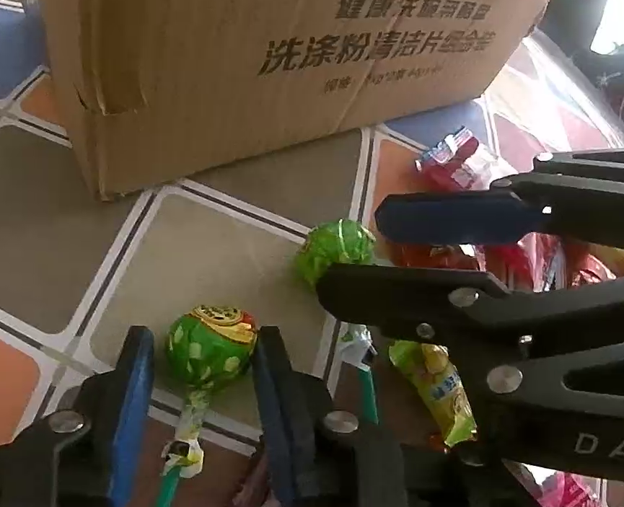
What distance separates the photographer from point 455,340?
3.77 inches

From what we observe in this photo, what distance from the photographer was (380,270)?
4.73 inches

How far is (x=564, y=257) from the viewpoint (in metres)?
0.20

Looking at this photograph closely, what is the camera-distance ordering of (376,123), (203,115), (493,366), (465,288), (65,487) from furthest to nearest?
(376,123) → (203,115) → (465,288) → (493,366) → (65,487)

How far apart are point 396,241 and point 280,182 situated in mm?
49

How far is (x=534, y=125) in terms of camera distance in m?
0.27

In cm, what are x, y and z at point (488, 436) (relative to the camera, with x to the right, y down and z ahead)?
(3.5, 3.4, 7.5)

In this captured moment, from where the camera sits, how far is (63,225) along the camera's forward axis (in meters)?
0.13

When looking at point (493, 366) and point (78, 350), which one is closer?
point (493, 366)

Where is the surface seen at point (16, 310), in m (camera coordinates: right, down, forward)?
(-0.088, 0.019, 0.112)

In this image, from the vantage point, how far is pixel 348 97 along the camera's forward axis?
0.535ft

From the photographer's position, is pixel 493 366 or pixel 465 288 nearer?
pixel 493 366

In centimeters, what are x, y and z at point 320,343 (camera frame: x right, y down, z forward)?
(0.3, 2.9, 14.2)

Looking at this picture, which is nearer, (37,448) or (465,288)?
(37,448)

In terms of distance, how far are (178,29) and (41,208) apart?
0.271 feet

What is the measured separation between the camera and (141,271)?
0.13m

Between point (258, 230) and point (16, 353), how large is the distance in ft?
0.30

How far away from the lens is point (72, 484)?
0.06 m

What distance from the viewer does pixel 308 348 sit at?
0.460 feet

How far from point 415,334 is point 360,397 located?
41 millimetres

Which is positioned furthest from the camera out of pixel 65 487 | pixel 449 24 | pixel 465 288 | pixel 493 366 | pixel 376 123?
pixel 376 123

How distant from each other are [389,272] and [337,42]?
7.2cm

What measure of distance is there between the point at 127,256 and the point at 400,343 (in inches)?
3.61
